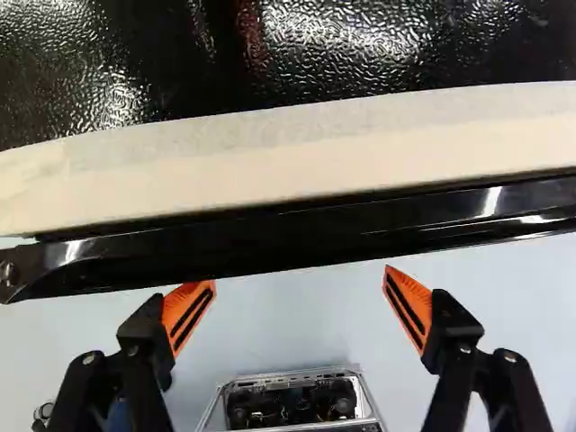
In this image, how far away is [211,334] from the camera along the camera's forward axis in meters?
0.91

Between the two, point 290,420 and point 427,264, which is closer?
point 290,420

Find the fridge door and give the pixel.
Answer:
(306, 235)

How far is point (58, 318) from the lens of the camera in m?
0.92

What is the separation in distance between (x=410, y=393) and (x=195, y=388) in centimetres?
90.5

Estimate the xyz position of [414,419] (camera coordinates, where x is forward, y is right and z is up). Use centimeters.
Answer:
(88.6, 49.1, -81.3)

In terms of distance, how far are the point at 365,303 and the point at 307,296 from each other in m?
0.25

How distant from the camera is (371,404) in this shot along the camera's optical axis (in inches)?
26.07

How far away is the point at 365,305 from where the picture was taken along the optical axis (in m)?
0.90

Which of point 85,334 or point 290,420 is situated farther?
point 85,334

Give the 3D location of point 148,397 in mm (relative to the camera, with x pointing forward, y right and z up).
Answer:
(85, -60, -69)

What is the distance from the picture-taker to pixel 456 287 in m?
0.91

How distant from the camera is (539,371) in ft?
2.94

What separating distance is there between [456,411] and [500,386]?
0.04m

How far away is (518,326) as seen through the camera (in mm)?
903

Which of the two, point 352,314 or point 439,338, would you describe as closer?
point 439,338

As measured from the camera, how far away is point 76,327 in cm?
91.4

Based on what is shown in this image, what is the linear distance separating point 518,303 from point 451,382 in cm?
123.4

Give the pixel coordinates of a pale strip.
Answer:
(297, 161)
